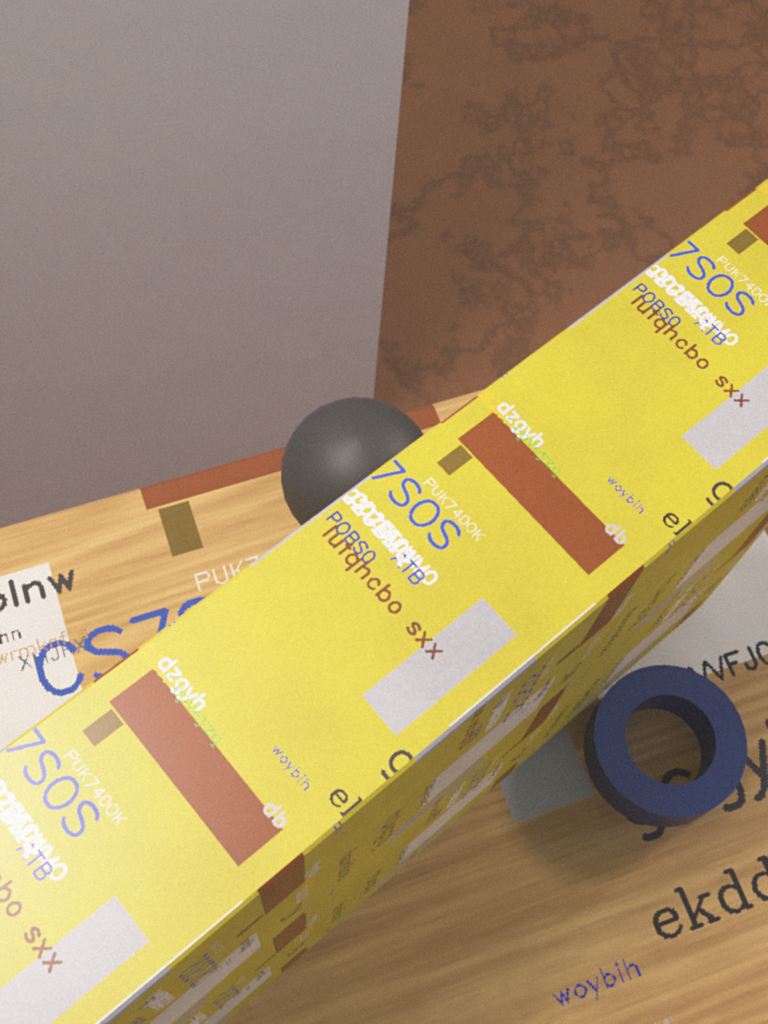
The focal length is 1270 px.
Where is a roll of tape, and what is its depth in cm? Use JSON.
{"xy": [705, 723], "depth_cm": 45.2}
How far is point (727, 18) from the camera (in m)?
1.550
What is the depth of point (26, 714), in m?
0.455
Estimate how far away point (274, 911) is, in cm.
27.8
